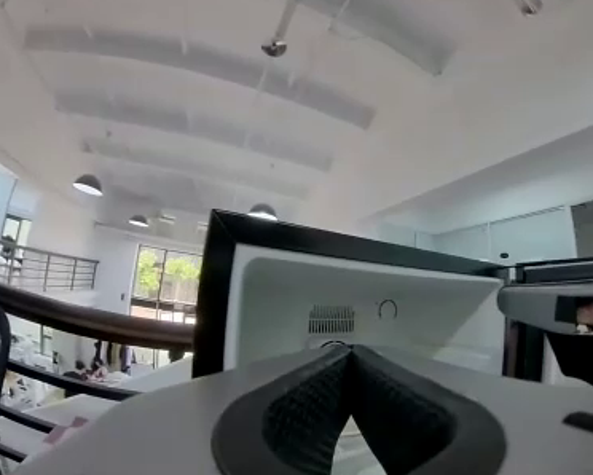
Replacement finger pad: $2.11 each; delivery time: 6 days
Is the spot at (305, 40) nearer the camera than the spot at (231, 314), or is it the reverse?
the spot at (231, 314)
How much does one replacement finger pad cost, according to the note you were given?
One replacement finger pad costs $2.11.
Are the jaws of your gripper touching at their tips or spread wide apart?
The tips of the jaws are together or very nearly so.
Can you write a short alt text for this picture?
A wrist-camera view past dark gripper fingers towards a white-lined, black-edged compartment in a bright room with a high white ceiling.
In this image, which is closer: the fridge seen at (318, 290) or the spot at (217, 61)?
the fridge seen at (318, 290)
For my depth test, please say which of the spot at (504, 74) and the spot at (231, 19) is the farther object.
the spot at (231, 19)
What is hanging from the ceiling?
Dome-shaped lamps
